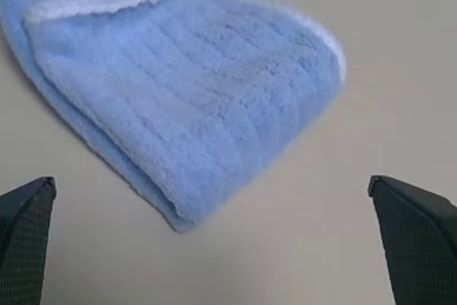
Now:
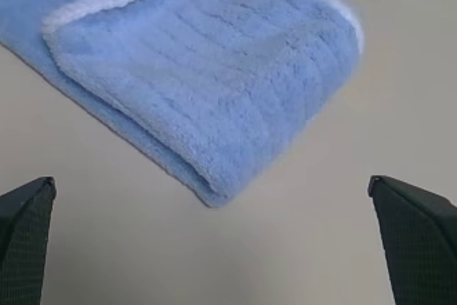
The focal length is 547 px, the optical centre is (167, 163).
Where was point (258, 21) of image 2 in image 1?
[240, 43]
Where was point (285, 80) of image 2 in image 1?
[261, 107]
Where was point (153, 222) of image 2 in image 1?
[120, 241]
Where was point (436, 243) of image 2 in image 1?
on the gripper
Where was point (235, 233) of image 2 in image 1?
[201, 258]
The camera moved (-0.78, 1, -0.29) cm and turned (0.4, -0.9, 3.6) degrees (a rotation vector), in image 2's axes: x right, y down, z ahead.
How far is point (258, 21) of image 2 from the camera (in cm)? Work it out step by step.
Same point in image 1: (240, 43)
Lens distortion: small
With the camera's turn undone = (240, 43) rotated by (-0.4, 0.9, -3.6) degrees = (241, 42)
Shift in y = 42 - 21 = 21 px
Pixels from centre = 42 - 163 = -121 px
Depth = (focal length * move down - pixels from centre * move ahead) / shift = (547 * 1 - (-121) * (-0.29)) / 21 = (547 - 35.09) / 21 = 511.91 / 21 = 24.4 cm
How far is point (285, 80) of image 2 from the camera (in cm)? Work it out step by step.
Same point in image 1: (261, 107)
Lens distortion: small
With the camera's turn undone = (261, 107) rotated by (-0.4, 0.9, -3.6) degrees = (266, 105)
Shift in y = 105 - 80 = 25 px
Pixels from centre = 105 - 163 = -58 px
Depth = (focal length * move down - pixels from centre * move ahead) / shift = (547 * 1 - (-58) * (-0.29)) / 25 = (547 - 16.82) / 25 = 530.18 / 25 = 21.2 cm
